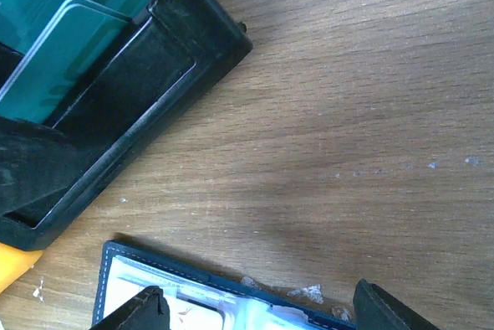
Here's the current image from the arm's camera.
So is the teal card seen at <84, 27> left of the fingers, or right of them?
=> left
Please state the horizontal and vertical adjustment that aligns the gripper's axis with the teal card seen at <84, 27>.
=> left: 4.8 centimetres and up: 7.3 centimetres
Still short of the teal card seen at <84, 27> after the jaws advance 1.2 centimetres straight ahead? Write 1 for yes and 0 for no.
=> 1
